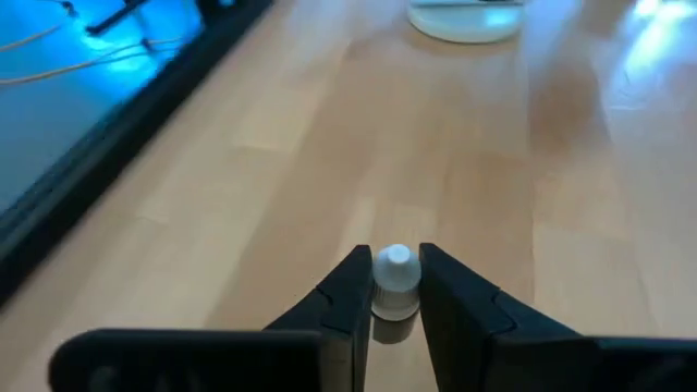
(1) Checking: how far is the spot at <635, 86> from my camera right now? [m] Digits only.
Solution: 0.254
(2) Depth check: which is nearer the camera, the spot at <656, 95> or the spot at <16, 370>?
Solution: spot at <16, 370>
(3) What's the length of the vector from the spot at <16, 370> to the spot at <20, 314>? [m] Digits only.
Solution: 0.027
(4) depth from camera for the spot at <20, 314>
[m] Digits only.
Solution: 0.159
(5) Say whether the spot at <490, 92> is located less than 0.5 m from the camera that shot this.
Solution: yep
